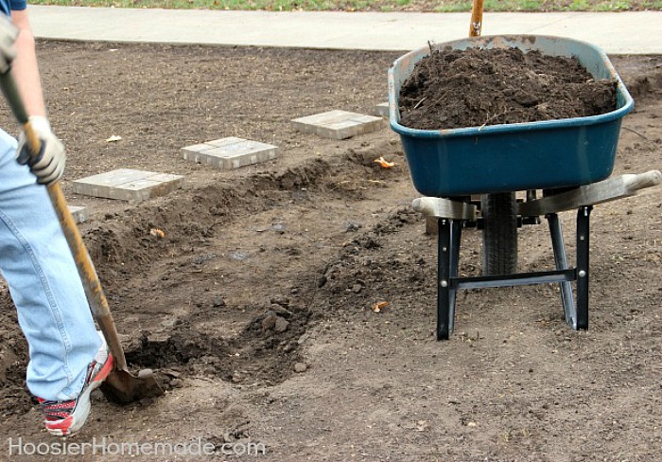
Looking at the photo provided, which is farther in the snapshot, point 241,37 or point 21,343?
point 241,37

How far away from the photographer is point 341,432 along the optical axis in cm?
323

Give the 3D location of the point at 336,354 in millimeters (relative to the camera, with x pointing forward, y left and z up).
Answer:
(3807, -22, -515)

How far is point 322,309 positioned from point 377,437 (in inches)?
46.4

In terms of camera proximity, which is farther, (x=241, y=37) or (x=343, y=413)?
(x=241, y=37)

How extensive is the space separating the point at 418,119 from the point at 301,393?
121 centimetres

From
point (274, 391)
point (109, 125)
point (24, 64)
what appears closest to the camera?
point (24, 64)

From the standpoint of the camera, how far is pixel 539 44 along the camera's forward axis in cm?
464

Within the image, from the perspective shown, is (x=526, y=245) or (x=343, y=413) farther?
(x=526, y=245)

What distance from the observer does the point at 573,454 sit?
301 centimetres

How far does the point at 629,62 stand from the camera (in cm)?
799

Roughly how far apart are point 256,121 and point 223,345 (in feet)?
11.7

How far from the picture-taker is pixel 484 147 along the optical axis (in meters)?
3.41

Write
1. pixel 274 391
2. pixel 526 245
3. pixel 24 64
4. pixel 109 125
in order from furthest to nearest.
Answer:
pixel 109 125 > pixel 526 245 > pixel 274 391 > pixel 24 64

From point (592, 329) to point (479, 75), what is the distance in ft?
3.88

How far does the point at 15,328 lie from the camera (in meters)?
4.14

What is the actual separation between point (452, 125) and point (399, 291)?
105 cm

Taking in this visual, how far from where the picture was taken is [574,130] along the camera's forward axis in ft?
11.1

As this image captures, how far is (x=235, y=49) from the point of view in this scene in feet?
32.8

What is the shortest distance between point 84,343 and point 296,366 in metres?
0.92

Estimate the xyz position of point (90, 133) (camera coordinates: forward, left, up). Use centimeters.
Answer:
(720, 190, 76)

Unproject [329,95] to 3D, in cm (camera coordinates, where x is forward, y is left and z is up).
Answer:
(804, 1, 120)

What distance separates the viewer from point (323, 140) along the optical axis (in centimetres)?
675
